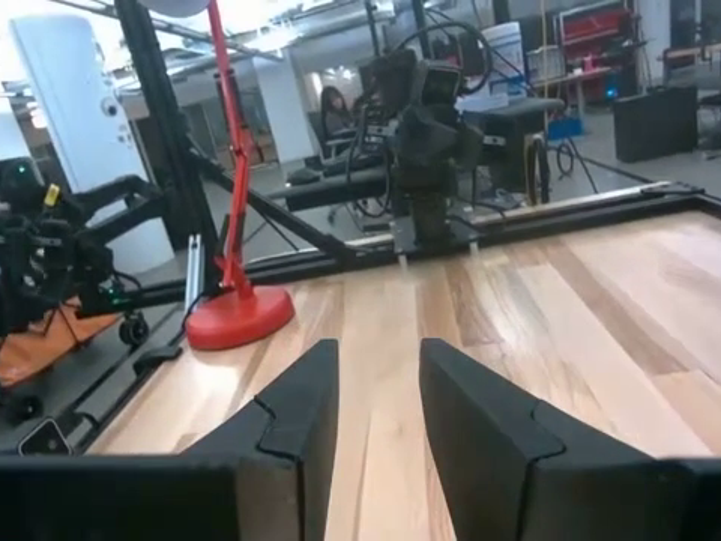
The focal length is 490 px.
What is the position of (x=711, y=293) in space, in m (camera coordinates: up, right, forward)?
(-0.022, 0.335, 0.484)

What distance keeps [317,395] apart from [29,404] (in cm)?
284.2

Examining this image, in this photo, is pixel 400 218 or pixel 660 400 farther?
pixel 400 218

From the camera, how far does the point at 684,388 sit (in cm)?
36.7

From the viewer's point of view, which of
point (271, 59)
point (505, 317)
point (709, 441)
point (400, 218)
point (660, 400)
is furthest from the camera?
point (271, 59)

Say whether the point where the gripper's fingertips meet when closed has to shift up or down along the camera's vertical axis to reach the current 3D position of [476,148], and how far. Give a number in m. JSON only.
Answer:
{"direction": "up", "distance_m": 0.154}

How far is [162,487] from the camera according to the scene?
0.117ft

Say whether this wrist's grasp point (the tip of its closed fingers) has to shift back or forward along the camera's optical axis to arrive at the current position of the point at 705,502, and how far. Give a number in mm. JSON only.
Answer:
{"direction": "back", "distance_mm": 71}

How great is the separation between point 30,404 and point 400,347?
2.523m

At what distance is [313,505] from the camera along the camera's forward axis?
0.069 m

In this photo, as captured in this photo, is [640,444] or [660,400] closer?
[640,444]

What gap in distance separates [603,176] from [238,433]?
175.60 inches

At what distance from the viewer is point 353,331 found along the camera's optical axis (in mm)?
572

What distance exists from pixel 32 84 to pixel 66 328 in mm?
1996

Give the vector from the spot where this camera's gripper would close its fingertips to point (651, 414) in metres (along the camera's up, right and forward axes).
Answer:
(-0.081, 0.198, 0.241)

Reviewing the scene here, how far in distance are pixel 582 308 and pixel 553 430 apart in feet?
1.588

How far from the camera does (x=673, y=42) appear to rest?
457.8 centimetres

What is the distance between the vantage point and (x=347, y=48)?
4817mm

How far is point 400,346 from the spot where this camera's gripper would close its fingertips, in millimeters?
412

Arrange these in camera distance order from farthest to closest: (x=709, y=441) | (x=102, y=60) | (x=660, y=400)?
(x=102, y=60) → (x=660, y=400) → (x=709, y=441)

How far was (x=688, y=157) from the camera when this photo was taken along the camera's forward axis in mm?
4185

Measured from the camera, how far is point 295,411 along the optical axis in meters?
0.071

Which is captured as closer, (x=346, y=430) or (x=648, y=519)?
(x=648, y=519)

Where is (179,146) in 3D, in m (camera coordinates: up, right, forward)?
(0.186, -0.272, 0.722)

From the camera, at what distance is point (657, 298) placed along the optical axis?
496 mm

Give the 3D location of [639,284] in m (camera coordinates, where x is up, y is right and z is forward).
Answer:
(-0.015, 0.294, 0.532)

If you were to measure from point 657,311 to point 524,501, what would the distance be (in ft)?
1.600
